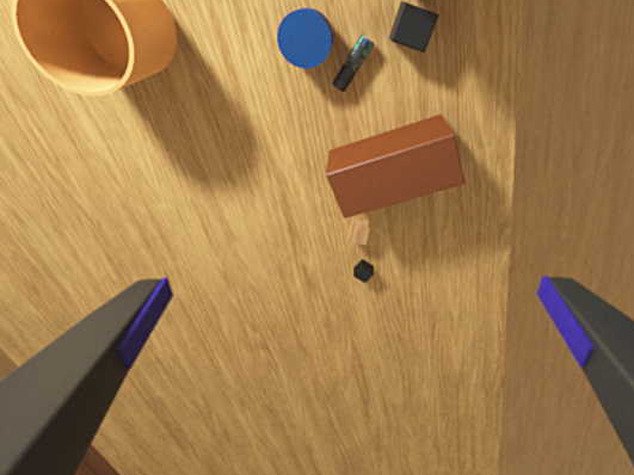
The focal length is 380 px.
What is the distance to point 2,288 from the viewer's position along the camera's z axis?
0.548 metres

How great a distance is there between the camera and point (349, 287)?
1.626 feet

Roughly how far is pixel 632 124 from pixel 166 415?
1259 mm

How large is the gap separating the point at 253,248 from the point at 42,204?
24.0cm

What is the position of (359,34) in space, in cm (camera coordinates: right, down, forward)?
(4.0, -18.2, 32.7)

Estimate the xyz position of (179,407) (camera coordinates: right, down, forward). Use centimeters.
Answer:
(-22.1, 27.7, 67.4)

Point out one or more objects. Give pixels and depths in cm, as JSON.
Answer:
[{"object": "block", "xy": [394, 166], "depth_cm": 33.0}, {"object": "cap", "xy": [305, 37], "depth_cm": 30.7}, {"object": "battery", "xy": [352, 62], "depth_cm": 32.9}, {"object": "cube", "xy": [413, 26], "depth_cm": 29.3}]

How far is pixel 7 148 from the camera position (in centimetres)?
42.9

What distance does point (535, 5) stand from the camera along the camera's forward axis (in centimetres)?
79.6

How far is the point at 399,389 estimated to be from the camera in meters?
0.606

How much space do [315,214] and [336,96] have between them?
0.136m

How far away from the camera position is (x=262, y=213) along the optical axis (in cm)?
44.4

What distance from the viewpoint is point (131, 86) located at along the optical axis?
37.7 centimetres

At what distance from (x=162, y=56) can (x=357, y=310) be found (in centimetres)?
36.6

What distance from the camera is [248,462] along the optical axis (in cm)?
76.0
